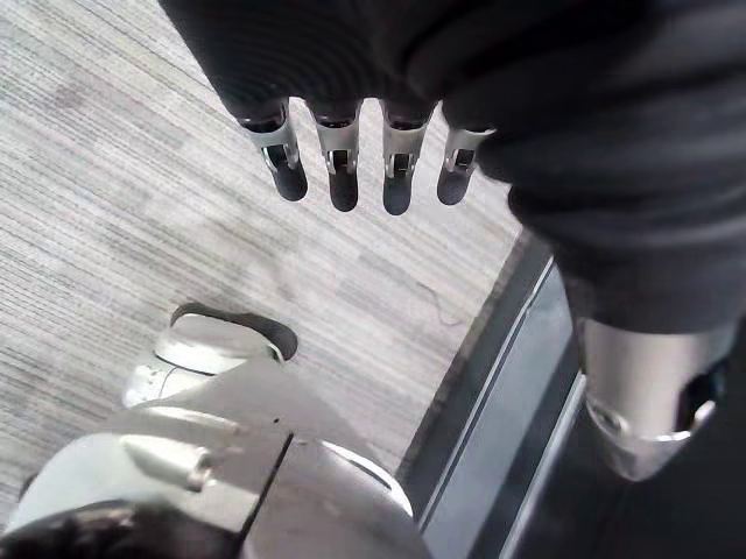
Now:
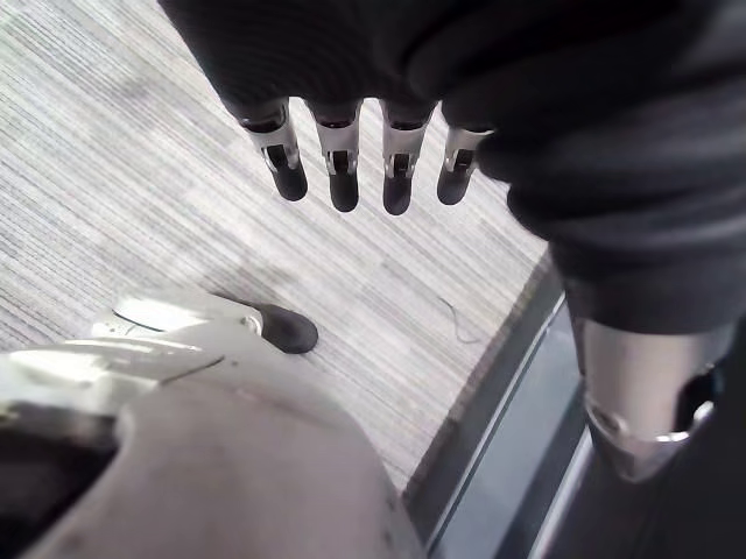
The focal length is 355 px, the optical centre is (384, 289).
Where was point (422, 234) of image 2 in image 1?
[400, 222]
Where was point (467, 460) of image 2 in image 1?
[456, 438]
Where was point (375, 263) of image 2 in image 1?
[353, 257]
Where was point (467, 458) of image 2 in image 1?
[456, 436]
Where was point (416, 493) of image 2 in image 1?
[409, 471]
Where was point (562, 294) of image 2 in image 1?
[539, 273]
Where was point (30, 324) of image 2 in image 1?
[6, 360]
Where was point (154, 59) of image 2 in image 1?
[84, 60]
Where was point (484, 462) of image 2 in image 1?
[471, 443]
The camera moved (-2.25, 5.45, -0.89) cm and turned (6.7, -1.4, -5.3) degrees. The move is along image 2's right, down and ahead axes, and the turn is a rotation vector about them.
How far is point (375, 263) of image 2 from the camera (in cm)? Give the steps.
Match in image 1: (353, 257)
Lens distortion: small
Corrected for the turn = (353, 257) rotated by (-6.7, 1.4, 5.3) degrees = (363, 296)
Shift in y = 296 - 263 = 33 px
Pixels from centre = 296 - 289 = 7 px
Depth = (focal length × move down - pixels from centre × move ahead) / shift = (355 × 5.45 - 7 × (-0.89)) / 33 = (1934.75 - (-6.23)) / 33 = 1940.98 / 33 = 58.8 cm
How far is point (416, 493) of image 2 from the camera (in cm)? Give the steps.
Match in image 1: (409, 471)
Lens distortion: small
Corrected for the turn = (409, 471) rotated by (-6.7, 1.4, 5.3) degrees = (400, 529)
Shift in y = 529 - 493 = 36 px
Pixels from centre = 529 - 289 = 240 px
Depth = (focal length × move down - pixels from centre × move ahead) / shift = (355 × 5.45 - 240 × (-0.89)) / 36 = (1934.75 - (-213.6)) / 36 = 2148.35 / 36 = 59.7 cm
